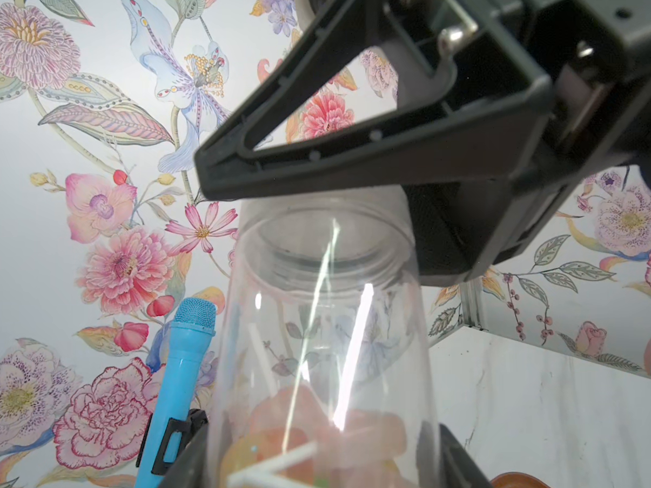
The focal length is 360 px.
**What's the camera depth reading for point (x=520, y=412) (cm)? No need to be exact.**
Close to 57 cm.

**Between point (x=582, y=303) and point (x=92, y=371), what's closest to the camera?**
Point (x=92, y=371), by the look of it.

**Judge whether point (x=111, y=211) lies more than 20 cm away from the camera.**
yes

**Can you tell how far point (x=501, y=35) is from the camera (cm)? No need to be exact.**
7 cm from the camera.

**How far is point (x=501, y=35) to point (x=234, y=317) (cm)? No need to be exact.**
They're about 8 cm apart.

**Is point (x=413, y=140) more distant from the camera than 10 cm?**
no

